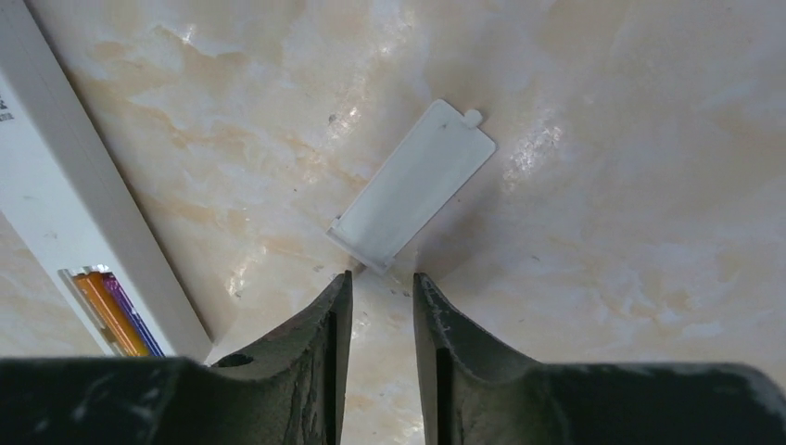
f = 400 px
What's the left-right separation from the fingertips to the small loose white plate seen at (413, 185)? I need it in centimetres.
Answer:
Right by 1.1 cm
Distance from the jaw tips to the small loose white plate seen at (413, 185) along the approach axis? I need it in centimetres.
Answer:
1.5 cm
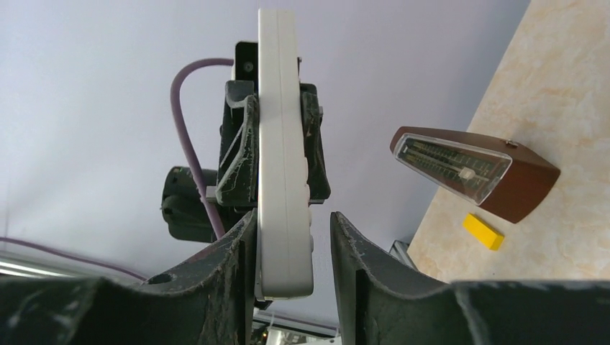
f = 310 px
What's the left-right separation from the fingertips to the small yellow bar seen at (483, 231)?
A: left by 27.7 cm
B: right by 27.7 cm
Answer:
B
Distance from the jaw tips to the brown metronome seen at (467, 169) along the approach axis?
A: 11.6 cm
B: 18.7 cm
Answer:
B
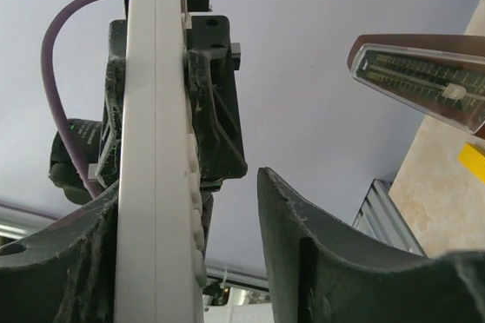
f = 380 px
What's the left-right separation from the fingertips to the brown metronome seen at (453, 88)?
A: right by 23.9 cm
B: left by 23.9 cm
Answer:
A
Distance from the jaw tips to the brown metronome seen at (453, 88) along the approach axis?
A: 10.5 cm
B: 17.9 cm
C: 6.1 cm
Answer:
B
